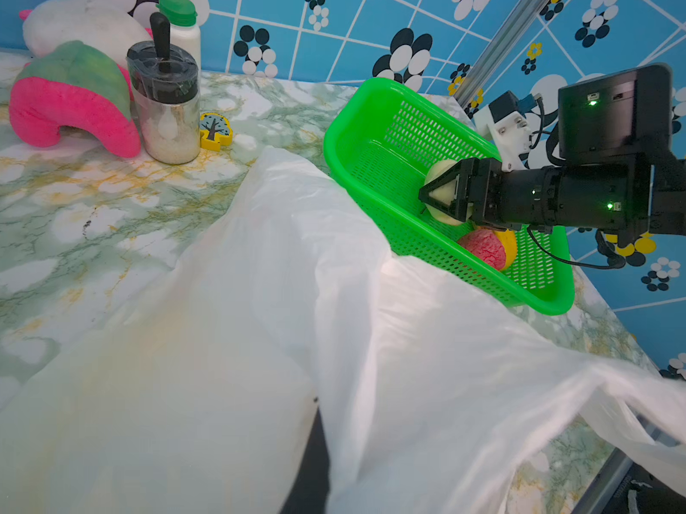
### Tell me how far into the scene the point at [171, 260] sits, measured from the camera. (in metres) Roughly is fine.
Roughly 0.30 m.

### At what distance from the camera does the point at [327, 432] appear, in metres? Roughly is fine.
Approximately 0.07 m.

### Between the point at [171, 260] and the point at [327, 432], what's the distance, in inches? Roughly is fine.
Just about 12 in.

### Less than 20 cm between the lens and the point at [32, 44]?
No

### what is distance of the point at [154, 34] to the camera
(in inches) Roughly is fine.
Somewhere near 10 in.

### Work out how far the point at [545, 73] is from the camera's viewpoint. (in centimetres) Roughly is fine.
It's 64 cm away.

